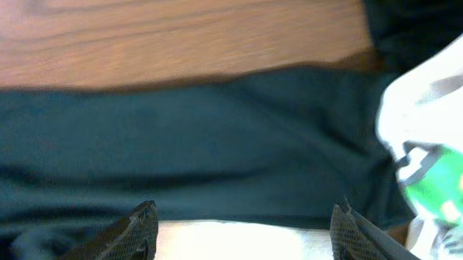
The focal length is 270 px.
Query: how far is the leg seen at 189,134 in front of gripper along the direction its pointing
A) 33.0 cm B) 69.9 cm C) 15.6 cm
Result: C)
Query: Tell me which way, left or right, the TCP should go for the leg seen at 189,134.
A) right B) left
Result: B)
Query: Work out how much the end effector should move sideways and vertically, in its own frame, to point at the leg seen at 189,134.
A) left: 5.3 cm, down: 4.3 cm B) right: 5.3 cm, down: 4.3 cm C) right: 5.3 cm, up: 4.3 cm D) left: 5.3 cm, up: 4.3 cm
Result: A)
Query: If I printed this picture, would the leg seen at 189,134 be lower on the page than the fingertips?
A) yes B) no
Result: B)
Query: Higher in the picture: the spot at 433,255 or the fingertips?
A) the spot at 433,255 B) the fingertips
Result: B)
